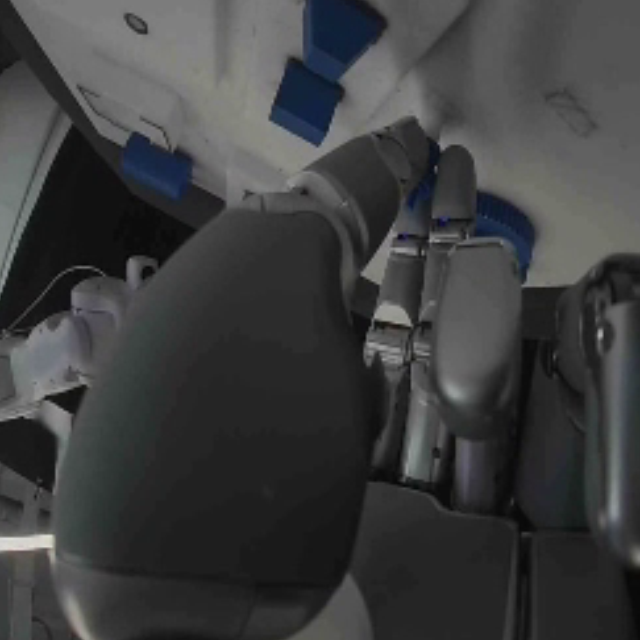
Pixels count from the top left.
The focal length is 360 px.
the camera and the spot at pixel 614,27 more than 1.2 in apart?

yes

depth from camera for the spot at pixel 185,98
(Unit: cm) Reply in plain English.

The range from the camera to the spot at pixel 185,98 is 18.4 cm.

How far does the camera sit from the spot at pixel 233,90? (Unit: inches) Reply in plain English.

Looking through the camera, the spot at pixel 233,90 is about 6.2 in away.

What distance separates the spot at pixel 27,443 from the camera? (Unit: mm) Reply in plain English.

The camera sees the spot at pixel 27,443 at a depth of 1247 mm.

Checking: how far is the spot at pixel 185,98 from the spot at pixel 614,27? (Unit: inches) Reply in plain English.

The distance from the spot at pixel 185,98 to the spot at pixel 614,27 is 8.1 in.

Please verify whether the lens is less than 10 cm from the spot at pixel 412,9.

yes

